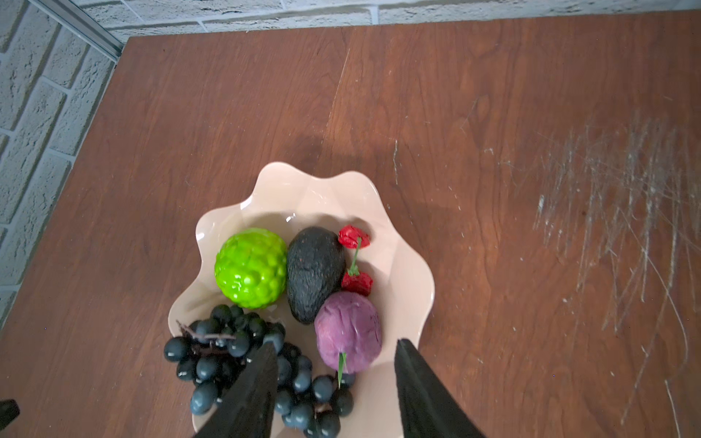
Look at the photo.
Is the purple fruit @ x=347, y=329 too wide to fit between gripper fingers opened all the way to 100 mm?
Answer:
No
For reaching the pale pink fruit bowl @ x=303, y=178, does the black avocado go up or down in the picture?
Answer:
Up
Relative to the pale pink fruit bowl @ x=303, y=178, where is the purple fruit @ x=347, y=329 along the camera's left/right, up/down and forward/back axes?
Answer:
Right: 42 mm / down: 119 mm / back: 60 mm
